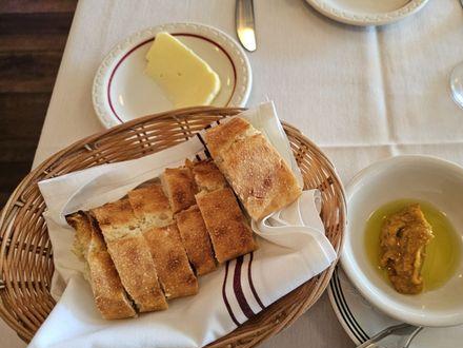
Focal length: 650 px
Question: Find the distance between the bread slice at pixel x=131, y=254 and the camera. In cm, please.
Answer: about 44.3 cm

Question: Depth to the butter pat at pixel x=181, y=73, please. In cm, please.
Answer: about 56.8 cm

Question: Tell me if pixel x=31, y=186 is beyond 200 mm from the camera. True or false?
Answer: true

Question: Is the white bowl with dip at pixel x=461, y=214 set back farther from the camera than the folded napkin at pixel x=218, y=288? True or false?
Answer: true

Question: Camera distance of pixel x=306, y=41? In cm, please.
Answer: about 61.0 cm

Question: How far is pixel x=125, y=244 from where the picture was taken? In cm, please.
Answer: about 44.6 cm

